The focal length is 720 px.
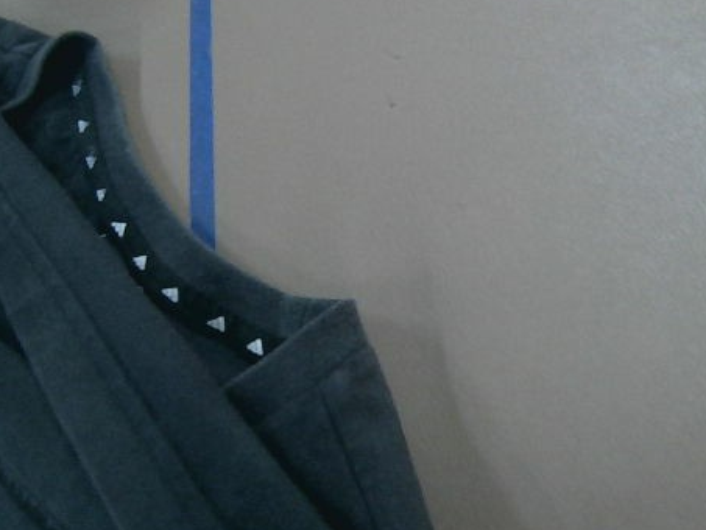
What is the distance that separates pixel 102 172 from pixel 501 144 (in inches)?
5.82

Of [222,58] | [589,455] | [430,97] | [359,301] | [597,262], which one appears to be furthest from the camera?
[222,58]

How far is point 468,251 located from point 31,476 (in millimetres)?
142

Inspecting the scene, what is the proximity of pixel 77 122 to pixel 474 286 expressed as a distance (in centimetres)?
17.9

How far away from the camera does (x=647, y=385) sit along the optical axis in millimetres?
183

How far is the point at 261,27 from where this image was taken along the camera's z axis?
0.29 m

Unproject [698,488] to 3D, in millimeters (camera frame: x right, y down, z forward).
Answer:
(83, 54, 169)

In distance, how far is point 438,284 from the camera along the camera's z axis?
0.21m

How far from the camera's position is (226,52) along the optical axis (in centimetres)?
29.0

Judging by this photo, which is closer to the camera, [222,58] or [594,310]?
[594,310]

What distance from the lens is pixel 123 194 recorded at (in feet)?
0.87

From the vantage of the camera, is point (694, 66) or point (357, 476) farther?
point (694, 66)

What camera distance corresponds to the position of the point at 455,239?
220 mm

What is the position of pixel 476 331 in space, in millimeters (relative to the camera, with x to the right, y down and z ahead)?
(35, 19, 205)

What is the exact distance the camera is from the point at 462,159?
23.2 cm

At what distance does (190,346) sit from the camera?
0.751 feet

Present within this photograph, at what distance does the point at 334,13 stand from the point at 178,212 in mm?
98

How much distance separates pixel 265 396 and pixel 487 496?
2.52 inches

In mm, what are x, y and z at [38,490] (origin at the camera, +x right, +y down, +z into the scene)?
(-89, 64, 209)

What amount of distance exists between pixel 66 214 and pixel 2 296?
0.111ft

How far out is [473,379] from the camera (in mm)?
199

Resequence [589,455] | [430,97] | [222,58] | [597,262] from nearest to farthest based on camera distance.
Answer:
[589,455] < [597,262] < [430,97] < [222,58]

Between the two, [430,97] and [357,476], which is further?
[430,97]
